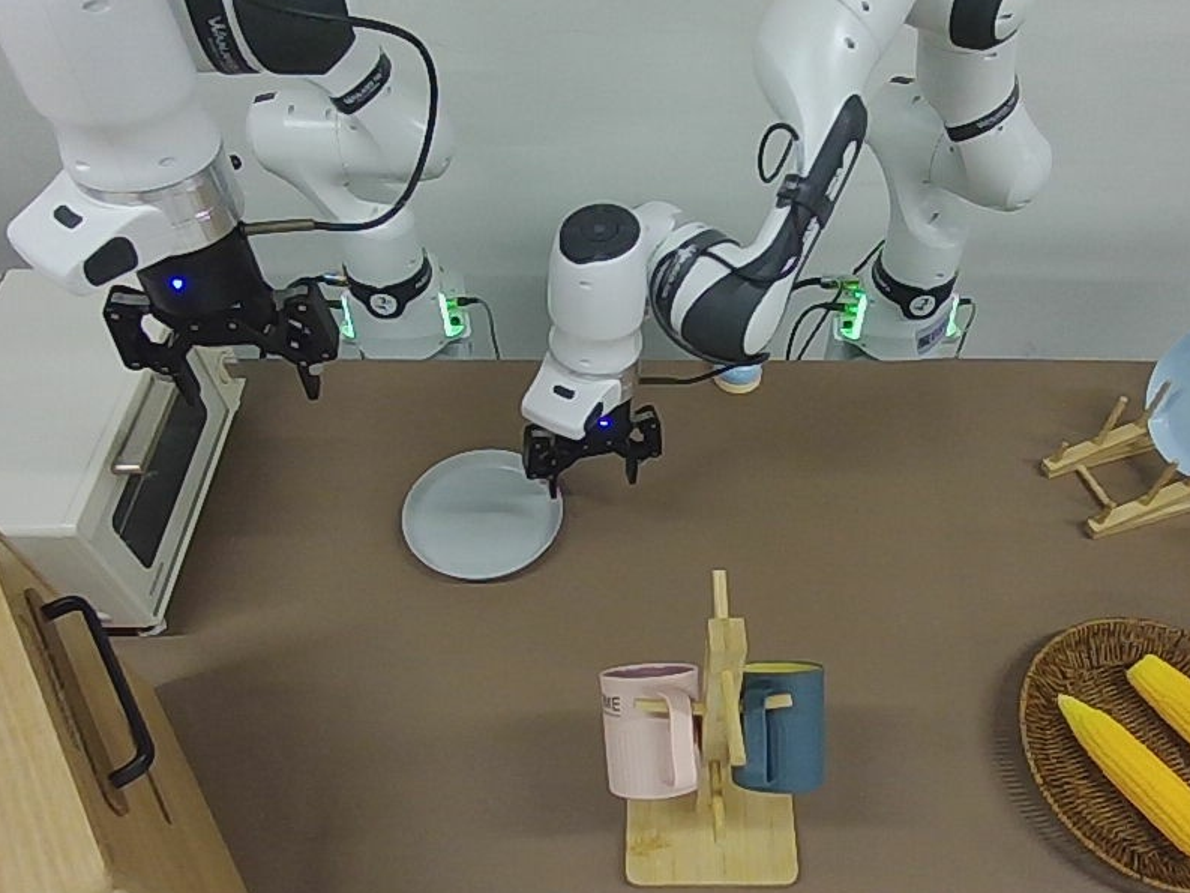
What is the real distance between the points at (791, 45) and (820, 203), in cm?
13.4
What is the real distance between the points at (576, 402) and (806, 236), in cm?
25.5
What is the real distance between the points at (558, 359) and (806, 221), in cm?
25.5
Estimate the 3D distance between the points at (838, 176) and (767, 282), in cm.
11.5
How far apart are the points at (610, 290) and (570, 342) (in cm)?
7.5
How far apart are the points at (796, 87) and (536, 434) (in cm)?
40.9
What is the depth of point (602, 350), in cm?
83.4
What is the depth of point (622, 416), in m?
0.927
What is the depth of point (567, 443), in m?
0.966
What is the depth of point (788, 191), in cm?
80.1
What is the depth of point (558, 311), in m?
0.810
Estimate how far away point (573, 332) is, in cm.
81.7
